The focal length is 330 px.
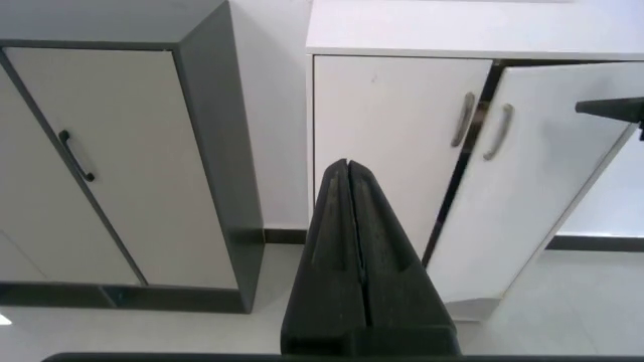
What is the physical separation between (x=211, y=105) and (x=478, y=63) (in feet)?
1.164

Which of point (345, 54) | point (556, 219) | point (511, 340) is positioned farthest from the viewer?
point (511, 340)

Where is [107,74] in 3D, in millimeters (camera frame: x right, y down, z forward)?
(-257, -134, 386)

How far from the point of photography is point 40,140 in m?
0.450

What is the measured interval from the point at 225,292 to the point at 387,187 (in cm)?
45.7

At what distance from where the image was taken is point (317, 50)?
35.9 cm

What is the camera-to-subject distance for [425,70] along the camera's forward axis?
0.367 meters

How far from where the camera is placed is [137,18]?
16.92 inches

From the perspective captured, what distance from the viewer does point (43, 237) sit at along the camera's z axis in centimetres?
59.0

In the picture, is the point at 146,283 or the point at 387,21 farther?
the point at 146,283

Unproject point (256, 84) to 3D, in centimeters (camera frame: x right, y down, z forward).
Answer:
(-12.3, -19.2, 61.6)

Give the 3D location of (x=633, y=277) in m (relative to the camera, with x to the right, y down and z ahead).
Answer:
(0.807, 0.236, 0.825)

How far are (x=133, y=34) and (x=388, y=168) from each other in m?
0.364

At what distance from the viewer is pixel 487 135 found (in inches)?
16.52

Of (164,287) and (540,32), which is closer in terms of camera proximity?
(540,32)

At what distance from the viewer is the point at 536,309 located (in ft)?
2.515

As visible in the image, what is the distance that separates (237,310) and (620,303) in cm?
92.5

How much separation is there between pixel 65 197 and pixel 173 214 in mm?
172

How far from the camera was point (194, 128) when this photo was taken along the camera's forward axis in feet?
1.425

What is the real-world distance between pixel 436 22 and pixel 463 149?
17.2cm

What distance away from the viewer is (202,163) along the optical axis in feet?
1.550

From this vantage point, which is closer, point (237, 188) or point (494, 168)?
point (494, 168)

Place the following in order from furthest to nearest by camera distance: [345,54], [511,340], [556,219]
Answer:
[511,340] → [556,219] → [345,54]
